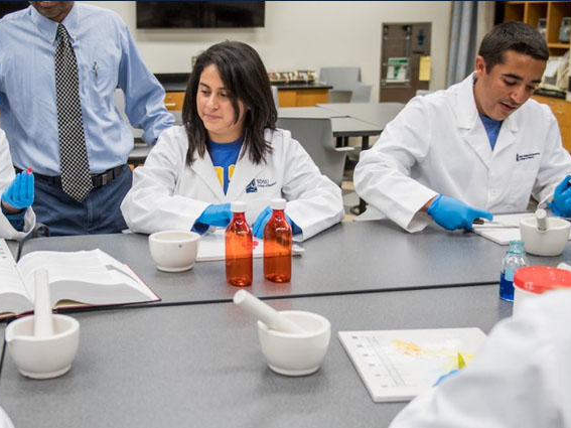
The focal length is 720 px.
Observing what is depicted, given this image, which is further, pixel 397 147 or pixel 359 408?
pixel 397 147

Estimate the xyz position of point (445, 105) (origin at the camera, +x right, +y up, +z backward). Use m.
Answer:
(0.49, 0.33, -2.28)

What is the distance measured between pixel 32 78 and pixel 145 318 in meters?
1.35

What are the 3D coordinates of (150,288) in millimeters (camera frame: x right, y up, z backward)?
(-264, -146, -1391)

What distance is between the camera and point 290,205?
185 centimetres

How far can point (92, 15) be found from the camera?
2.41 m

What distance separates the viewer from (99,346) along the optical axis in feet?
3.61

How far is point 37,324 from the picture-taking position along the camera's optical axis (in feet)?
3.25

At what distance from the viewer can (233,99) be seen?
1990mm

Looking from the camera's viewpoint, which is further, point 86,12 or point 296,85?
point 296,85

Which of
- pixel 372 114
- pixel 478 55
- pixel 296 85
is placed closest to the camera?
pixel 478 55

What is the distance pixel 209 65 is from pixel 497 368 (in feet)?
4.87

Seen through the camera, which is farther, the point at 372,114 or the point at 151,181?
the point at 372,114

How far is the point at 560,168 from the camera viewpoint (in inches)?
91.4

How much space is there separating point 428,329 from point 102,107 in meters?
1.58

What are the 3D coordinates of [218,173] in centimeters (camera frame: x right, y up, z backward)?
(-19, 12, -205)

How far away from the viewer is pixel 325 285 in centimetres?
143

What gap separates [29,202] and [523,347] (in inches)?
52.0

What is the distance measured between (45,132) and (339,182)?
5.02 ft

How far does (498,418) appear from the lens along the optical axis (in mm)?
696

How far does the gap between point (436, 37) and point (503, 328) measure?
672 cm

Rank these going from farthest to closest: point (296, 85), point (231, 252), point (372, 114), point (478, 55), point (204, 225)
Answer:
point (296, 85), point (372, 114), point (478, 55), point (204, 225), point (231, 252)

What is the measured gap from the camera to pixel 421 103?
2286mm
